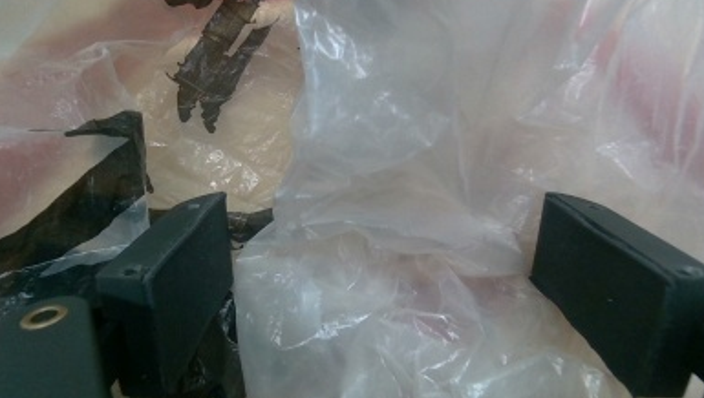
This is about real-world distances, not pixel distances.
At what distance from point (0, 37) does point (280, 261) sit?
14.0cm

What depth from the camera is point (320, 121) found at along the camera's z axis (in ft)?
0.305

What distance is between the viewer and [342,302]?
83 millimetres

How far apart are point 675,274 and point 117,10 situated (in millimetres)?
181

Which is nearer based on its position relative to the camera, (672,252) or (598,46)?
(672,252)

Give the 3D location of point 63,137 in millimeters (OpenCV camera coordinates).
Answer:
(-67, -14, 91)

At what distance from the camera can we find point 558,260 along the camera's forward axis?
0.083 m

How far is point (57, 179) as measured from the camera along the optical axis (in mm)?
88

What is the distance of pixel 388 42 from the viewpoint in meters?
0.097

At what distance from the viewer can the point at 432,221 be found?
0.091 metres

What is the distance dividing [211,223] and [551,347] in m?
0.073

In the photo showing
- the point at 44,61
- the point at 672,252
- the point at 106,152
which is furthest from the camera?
the point at 44,61

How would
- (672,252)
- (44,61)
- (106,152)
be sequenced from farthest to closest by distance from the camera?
(44,61), (106,152), (672,252)

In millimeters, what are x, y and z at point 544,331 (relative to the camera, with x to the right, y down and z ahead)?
(41, 28, 84)

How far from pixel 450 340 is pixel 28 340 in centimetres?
7.0

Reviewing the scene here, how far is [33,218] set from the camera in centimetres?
8.5

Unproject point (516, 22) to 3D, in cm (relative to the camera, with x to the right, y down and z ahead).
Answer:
(4.2, -4.5, 10.0)

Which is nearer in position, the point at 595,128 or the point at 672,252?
the point at 672,252

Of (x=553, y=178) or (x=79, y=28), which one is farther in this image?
(x=79, y=28)

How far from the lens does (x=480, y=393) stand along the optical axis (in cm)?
7.7

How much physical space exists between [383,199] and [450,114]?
1.07 inches

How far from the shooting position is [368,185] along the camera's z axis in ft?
0.302

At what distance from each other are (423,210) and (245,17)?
0.104 metres
